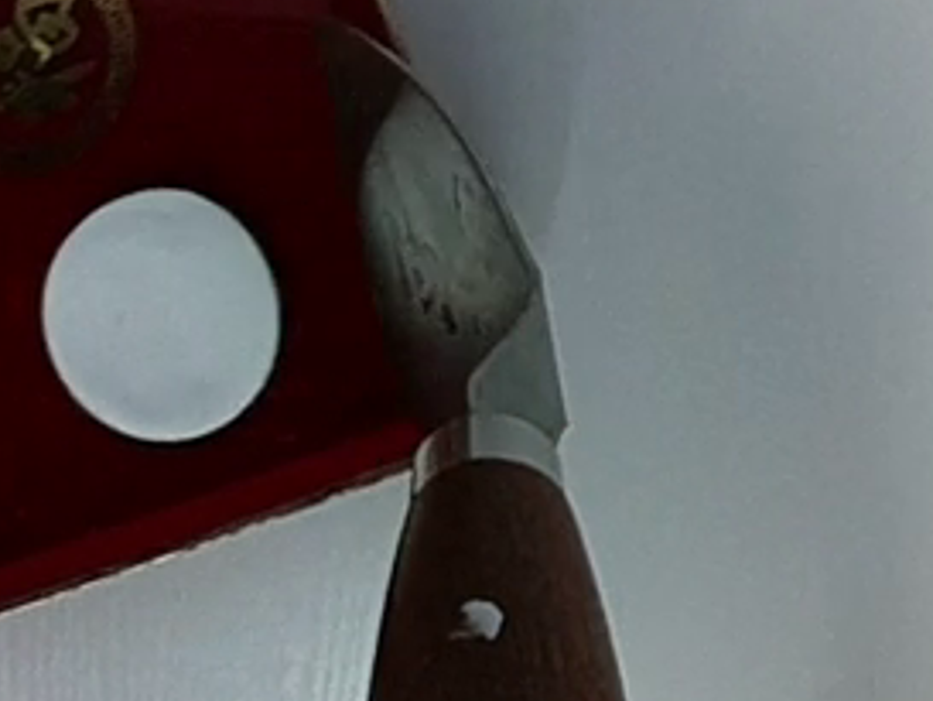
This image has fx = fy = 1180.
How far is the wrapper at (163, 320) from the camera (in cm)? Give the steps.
Real size ≈ 5.5 cm
Edge pixels: (107, 206), (217, 427)
Size in pixels = √((217 − 107)² + (427 − 206)²) = 247 px
Depth = focal length × real size ÷ size in pixels = 1180 × 5.5 ÷ 247 = 26.3 cm
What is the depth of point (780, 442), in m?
0.266
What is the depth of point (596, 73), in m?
0.269
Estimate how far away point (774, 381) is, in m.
0.266
